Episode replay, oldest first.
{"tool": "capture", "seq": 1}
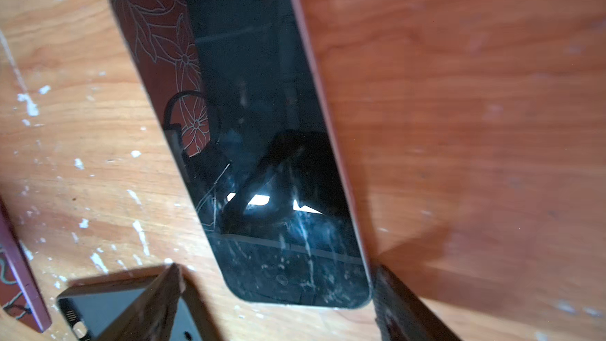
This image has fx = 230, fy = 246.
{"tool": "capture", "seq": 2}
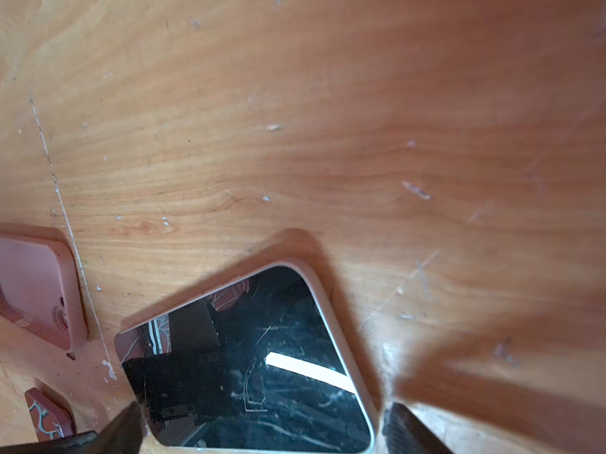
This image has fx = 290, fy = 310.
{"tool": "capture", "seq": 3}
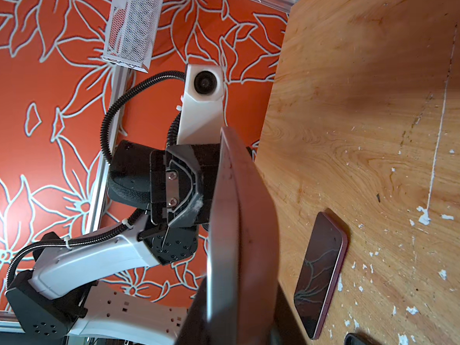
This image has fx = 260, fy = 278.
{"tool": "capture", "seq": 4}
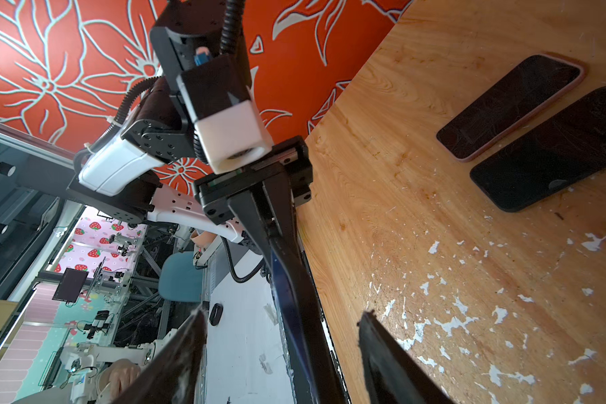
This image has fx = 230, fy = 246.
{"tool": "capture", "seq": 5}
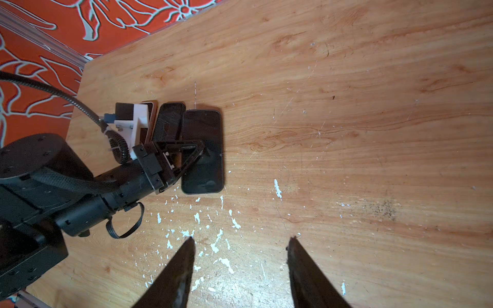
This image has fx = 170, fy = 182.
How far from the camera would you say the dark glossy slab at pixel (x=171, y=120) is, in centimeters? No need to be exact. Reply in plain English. Roughly 39 cm.
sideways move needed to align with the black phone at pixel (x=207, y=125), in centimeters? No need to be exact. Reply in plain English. Looks like 6 cm to the left.
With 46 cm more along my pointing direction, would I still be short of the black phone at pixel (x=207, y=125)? nope
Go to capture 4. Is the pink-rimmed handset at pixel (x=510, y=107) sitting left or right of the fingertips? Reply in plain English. Right, judging by the image.
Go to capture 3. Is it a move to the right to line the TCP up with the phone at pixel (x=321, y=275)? yep
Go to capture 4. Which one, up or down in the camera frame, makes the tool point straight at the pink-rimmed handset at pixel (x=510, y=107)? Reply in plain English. Should be up.
